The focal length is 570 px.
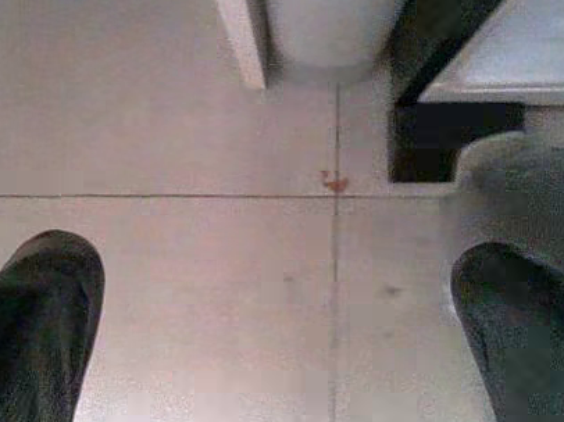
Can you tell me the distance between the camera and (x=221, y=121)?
1.837 ft

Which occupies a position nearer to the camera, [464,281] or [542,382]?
[542,382]

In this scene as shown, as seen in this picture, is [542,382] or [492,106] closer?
[542,382]

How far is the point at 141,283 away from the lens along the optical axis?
55.5 centimetres

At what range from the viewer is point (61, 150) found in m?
0.572

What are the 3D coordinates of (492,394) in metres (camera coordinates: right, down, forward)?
(0.034, 0.030, 0.093)

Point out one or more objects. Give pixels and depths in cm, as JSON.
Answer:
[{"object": "tiled floor", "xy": [72, 85], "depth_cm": 57.5}]

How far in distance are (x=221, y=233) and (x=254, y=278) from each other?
0.054 metres

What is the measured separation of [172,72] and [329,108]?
0.160 meters

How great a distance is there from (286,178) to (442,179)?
0.142 m

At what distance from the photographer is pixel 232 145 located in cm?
55.8

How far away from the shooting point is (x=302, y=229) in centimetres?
54.9

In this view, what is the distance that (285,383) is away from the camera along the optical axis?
53.9 cm

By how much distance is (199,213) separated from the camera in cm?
55.6

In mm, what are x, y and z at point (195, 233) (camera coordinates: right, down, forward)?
(-86, 23, 555)

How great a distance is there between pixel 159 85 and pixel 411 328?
0.340 m

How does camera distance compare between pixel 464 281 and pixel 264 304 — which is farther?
pixel 264 304

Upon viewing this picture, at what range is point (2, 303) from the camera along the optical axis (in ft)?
0.226
